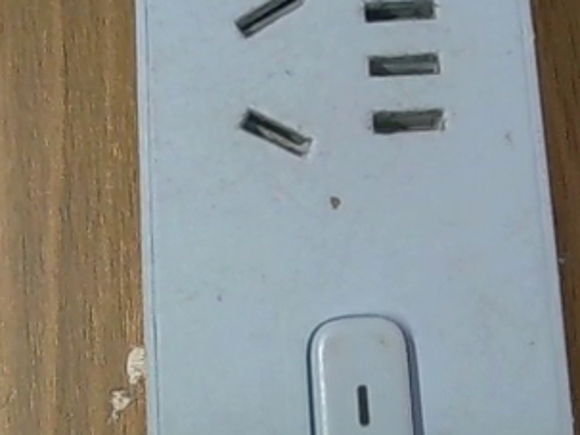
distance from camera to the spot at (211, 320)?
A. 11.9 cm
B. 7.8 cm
B

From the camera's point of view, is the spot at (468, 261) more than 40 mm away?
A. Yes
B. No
A

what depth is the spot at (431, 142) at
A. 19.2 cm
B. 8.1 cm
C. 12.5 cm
B

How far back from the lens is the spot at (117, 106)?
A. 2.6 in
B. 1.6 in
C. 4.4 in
C

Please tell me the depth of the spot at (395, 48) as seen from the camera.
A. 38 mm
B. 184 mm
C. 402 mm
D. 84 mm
D

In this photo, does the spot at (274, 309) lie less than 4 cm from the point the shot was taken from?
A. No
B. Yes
A

